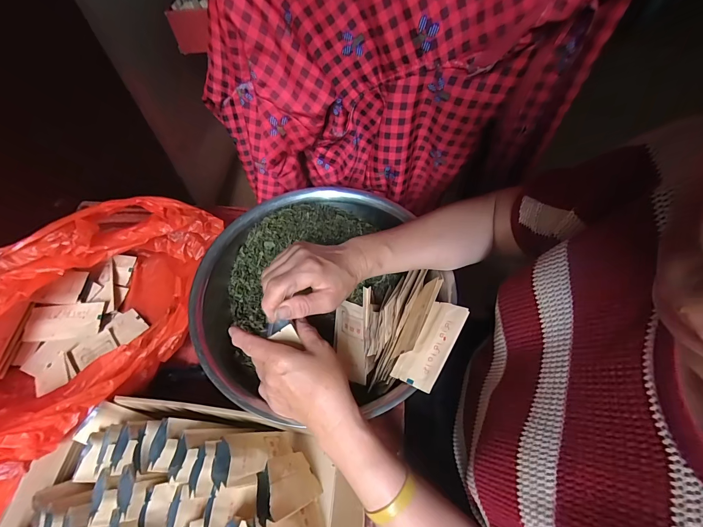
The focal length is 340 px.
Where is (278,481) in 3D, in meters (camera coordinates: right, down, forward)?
(-0.072, 0.215, 0.333)

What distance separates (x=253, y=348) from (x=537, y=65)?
1.588ft

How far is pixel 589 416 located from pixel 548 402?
0.109ft

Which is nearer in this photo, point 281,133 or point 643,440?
point 643,440

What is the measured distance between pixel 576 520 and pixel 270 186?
56.2 centimetres

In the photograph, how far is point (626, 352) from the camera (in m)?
0.229

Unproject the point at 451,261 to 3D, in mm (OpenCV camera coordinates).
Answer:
(125, -3, 423)

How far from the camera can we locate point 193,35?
846mm

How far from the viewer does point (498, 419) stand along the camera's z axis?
0.292m

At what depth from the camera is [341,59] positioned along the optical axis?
0.458m

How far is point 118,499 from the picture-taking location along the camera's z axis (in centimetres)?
33.6

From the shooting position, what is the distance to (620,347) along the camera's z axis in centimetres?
23.3

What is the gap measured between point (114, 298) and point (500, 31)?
2.104ft

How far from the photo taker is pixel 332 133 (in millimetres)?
528

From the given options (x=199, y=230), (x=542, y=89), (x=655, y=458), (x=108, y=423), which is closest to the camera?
(x=655, y=458)

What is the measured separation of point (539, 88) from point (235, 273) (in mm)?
491

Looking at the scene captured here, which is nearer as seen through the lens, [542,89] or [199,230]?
[542,89]

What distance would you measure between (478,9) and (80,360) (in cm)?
67.7

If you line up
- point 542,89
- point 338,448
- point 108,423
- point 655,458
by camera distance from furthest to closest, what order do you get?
point 542,89, point 108,423, point 338,448, point 655,458

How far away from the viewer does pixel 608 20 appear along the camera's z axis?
1.188 ft

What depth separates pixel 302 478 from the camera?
0.377m

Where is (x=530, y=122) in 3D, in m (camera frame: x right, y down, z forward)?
(0.254, -0.200, 0.477)

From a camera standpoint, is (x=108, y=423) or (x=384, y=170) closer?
(x=108, y=423)
